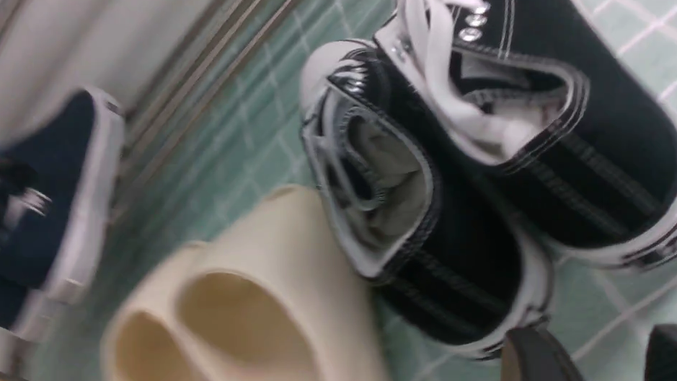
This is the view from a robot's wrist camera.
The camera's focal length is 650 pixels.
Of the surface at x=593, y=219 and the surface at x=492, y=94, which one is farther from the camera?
The surface at x=492, y=94 is more distant.
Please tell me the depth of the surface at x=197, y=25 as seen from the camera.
Roughly 78.6 cm from the viewpoint.
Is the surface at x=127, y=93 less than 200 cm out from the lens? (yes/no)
Yes
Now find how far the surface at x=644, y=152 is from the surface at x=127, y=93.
approx 70.2 cm
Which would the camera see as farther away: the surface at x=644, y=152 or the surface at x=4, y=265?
The surface at x=4, y=265 is deeper.
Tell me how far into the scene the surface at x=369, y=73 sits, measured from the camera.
Approximately 34.2 cm.
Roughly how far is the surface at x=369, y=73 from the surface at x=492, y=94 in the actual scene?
About 7.2 cm.
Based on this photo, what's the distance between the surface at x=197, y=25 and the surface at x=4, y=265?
Roughly 37.5 cm in a straight line.
